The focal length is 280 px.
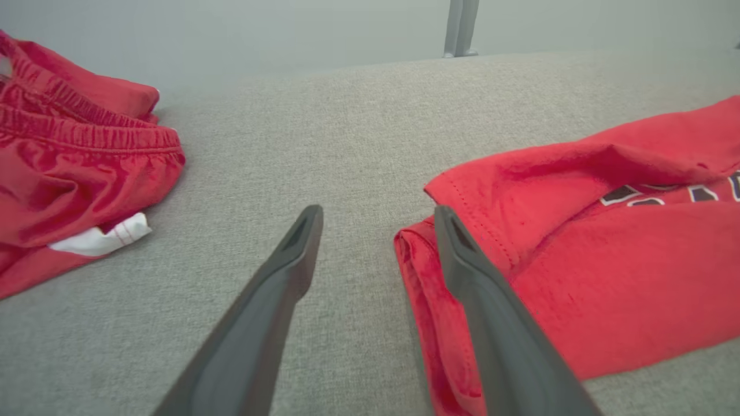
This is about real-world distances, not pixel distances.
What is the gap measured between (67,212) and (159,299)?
0.258 feet

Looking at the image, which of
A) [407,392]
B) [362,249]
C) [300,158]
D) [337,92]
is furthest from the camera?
[337,92]

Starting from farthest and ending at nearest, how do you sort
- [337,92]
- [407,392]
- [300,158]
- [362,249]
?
1. [337,92]
2. [300,158]
3. [362,249]
4. [407,392]

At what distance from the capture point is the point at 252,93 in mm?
283

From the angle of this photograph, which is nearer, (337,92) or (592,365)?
(592,365)

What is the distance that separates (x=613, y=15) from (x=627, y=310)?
78.7 cm

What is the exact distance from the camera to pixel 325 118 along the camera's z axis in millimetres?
247

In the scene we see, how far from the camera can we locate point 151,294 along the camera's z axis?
0.148m

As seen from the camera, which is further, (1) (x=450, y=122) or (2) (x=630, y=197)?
(1) (x=450, y=122)

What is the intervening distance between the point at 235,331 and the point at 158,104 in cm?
31.7

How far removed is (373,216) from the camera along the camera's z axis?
17.6 centimetres

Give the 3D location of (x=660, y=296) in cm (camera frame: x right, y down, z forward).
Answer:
(14.6, 4.8, 13.7)

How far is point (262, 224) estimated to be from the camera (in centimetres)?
17.4

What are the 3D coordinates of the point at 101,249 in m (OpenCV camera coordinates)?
(-0.156, 0.027, 0.156)

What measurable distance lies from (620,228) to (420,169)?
122 mm

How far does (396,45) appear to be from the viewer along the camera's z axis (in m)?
0.624

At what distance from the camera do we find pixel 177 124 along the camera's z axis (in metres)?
0.254

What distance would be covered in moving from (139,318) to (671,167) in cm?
31.5

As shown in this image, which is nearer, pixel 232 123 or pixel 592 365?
pixel 592 365

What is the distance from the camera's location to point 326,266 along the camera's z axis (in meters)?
0.156

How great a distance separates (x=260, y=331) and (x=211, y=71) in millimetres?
681

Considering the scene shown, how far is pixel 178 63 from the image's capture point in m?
0.560

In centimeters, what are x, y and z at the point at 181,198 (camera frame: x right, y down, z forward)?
(-13.0, -0.2, 19.1)
